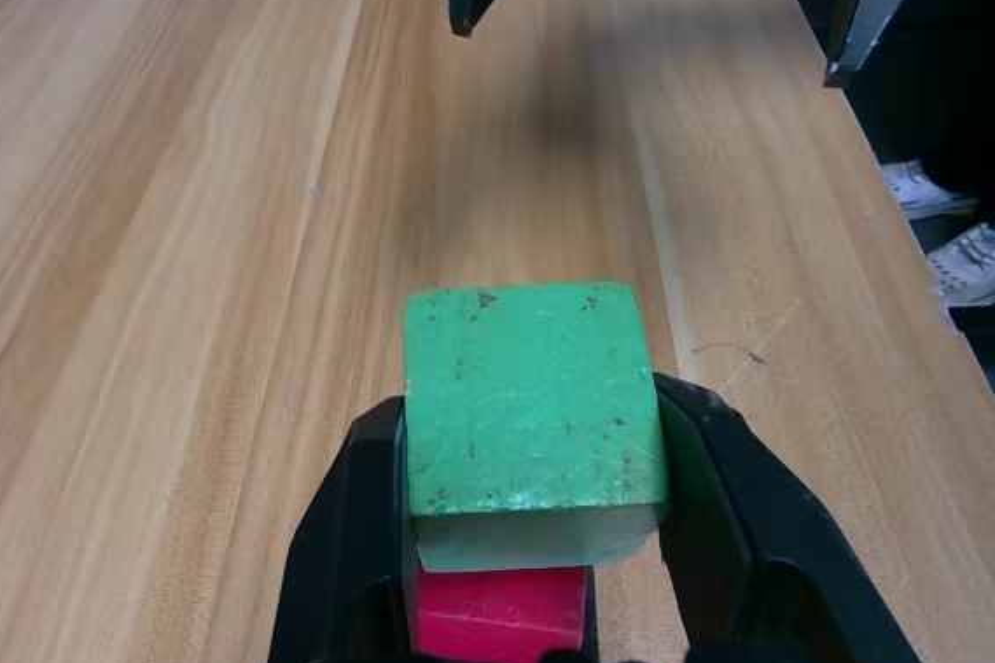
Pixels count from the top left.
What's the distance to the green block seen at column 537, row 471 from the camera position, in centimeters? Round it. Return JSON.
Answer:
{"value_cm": 11}
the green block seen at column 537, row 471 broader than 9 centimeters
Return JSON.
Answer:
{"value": false}
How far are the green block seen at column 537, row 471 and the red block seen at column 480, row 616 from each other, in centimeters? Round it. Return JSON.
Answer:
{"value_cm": 5}
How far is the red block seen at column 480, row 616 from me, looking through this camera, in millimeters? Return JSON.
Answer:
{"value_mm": 143}
